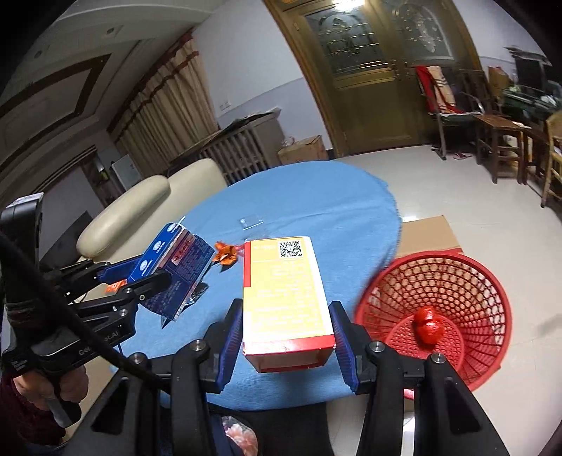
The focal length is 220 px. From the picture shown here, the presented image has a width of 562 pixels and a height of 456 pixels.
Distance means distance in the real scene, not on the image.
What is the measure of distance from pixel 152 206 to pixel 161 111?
3.087 meters

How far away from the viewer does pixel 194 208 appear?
89.9 centimetres

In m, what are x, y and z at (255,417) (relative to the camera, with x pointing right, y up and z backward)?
(-0.035, -0.209, -0.203)

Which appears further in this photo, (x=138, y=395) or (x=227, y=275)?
(x=227, y=275)

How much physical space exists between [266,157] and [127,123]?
10.807 feet

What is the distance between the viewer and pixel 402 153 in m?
2.023

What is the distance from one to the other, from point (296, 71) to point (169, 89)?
196.8 centimetres

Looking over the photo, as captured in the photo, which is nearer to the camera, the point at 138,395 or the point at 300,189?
the point at 138,395

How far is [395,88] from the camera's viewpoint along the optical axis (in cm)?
171.2

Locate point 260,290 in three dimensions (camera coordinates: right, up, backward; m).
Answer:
(-0.013, -0.024, -0.115)

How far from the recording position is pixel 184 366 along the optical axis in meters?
0.061

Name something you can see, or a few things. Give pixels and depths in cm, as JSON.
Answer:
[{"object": "red basket", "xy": [453, 281], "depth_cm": 28.7}, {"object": "red wad", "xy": [426, 325], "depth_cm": 29.7}]

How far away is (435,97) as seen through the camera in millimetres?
1414

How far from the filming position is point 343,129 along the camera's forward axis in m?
2.315

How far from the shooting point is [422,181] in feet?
4.811

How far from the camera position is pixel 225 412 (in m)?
0.210

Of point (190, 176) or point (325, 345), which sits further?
point (190, 176)

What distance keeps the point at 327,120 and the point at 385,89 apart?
2.744 feet
